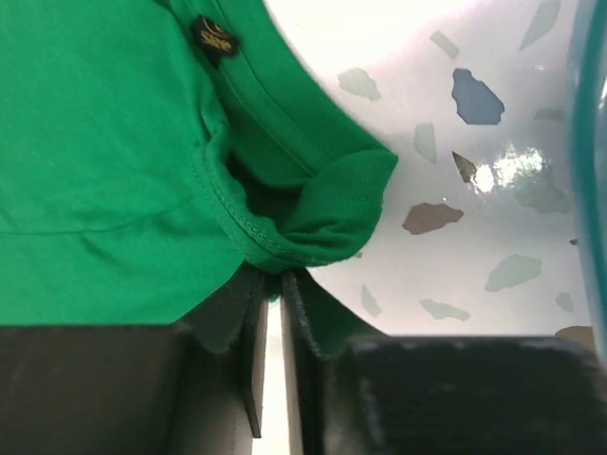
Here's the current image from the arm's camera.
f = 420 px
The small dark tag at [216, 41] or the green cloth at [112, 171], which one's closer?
The small dark tag

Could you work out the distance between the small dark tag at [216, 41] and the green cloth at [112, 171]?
7.5 centimetres

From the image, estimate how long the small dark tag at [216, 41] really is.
1.7 centimetres

